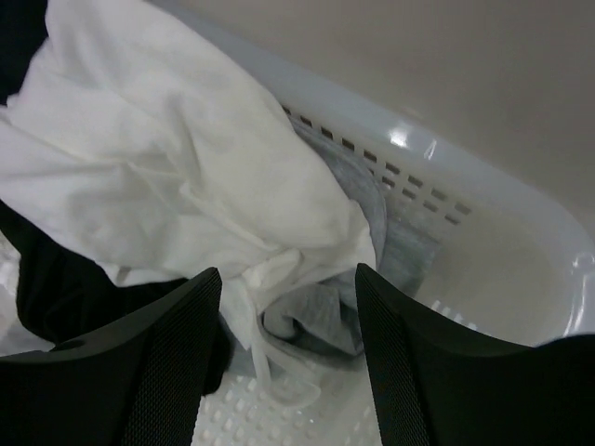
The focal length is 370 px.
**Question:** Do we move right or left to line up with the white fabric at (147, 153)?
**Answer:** Left.

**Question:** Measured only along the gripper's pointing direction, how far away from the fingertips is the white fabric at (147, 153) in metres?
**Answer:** 0.057 m.

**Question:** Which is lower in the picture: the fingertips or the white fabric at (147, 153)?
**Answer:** The fingertips.

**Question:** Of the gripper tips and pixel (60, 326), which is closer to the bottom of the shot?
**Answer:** Pixel (60, 326).

